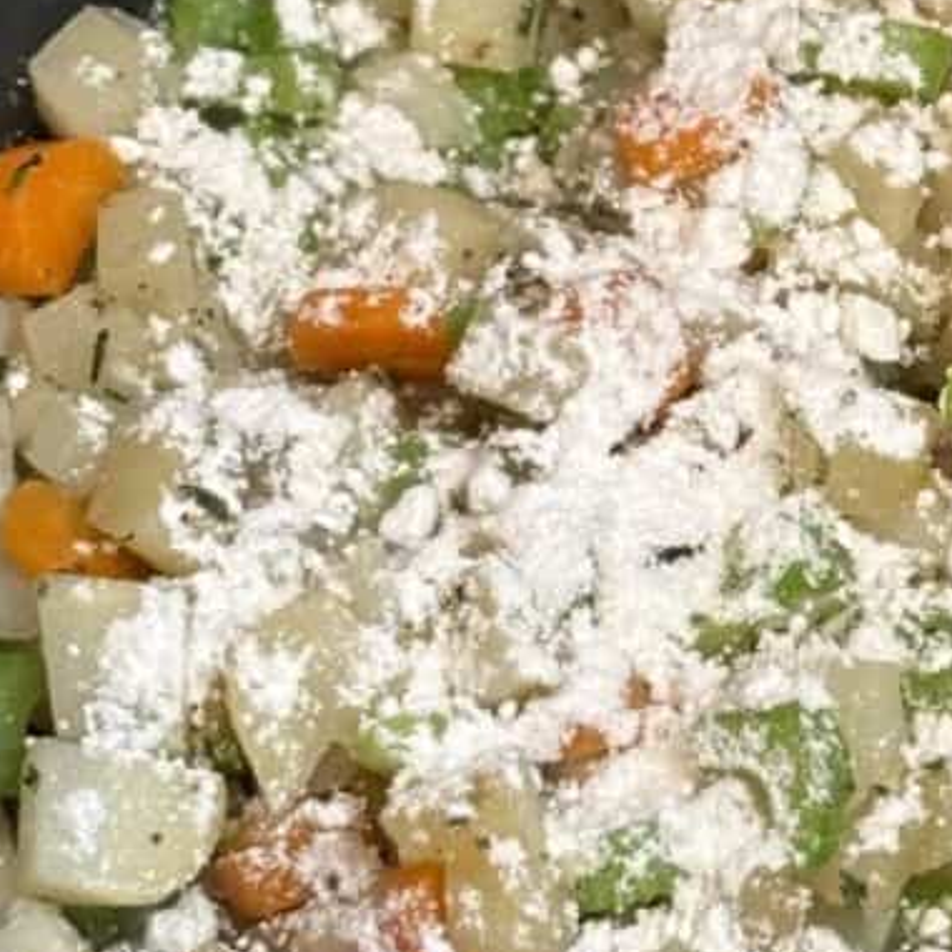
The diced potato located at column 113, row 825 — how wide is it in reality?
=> 20 mm
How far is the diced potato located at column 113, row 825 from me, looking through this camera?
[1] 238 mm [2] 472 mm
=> 2
